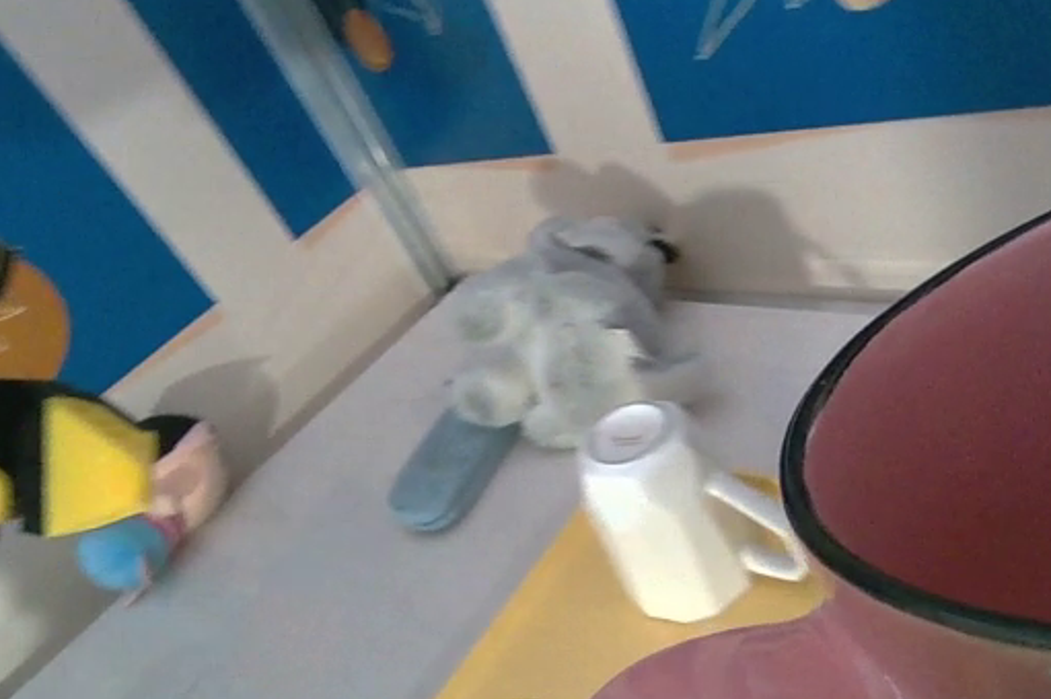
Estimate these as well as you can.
If the two objects were slid sideways until they lined up along the camera's line of sight, which would be blocked from view, the grey plush toy or the pink mug located at 1041,482?
Answer:
the grey plush toy
Suppose a hand passes sideways just in front of the lens, blocking the grey plush toy later than the pink mug located at 1041,482. From which side, left or right, did it enter?
Answer:
right
If this photo is mirrored horizontally, which side of the pink mug located at 1041,482 will the grey plush toy be on, left or right?
Answer:
right
If a function returns true when its first argument is nearer the camera, does `check(the white mug located at 661,510, the pink mug located at 1041,482)` return true?
Answer:
no
